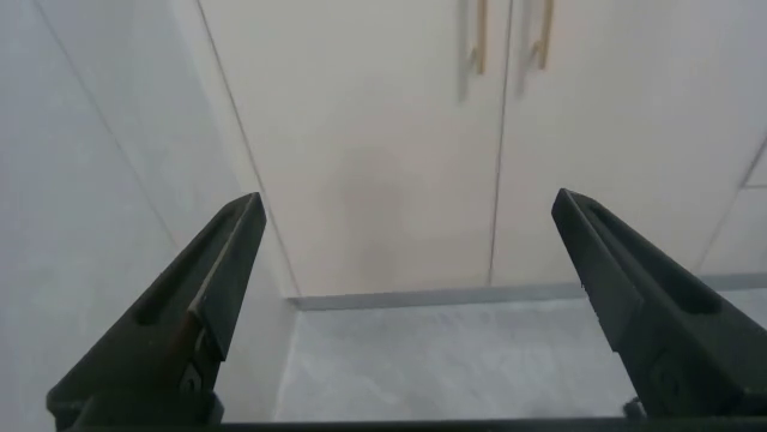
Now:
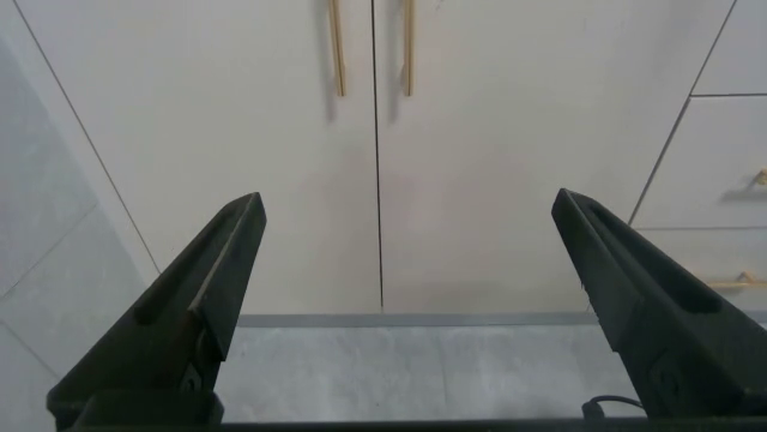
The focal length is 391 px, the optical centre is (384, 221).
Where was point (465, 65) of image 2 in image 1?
[592, 37]
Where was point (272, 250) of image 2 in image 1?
[392, 226]
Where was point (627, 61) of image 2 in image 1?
[747, 20]
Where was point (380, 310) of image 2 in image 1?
[484, 282]
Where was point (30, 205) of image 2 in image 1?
[204, 189]
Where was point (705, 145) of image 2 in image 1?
out of view
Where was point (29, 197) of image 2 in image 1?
[203, 182]
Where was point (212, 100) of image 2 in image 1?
[359, 85]
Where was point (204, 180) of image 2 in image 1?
[339, 162]
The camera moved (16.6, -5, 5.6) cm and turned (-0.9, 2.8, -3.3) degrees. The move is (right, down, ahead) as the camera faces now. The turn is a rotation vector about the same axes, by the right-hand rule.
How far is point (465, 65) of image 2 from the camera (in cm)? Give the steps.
Same point in image 1: (592, 37)
Lens distortion: small
Corrected for the turn = (592, 37) rotated by (0.9, -2.8, 3.3) degrees = (580, 46)
Parallax in x = 580 − 465 = 115 px
Pixels from centre = 580 − 384 = 196 px
Depth = (focal length × move right − pixels from centre × move ahead) / parallax = (391 × 16.6 − 196 × 5.6) / 115 = (6490.6 − 1097.6) / 115 = 5393 / 115 = 46.9 cm
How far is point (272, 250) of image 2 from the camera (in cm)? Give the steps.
Same point in image 1: (392, 226)
Lens distortion: small
Corrected for the turn = (392, 226) rotated by (0.9, -2.8, 3.3) degrees = (373, 220)
Parallax in x = 373 − 272 = 101 px
Pixels from centre = 373 − 384 = -11 px
Depth = (focal length × move right − pixels from centre × move ahead) / parallax = (391 × 16.6 − (-11) × 5.6) / 101 = (6490.6 − (-61.6)) / 101 = 6552.2 / 101 = 64.9 cm
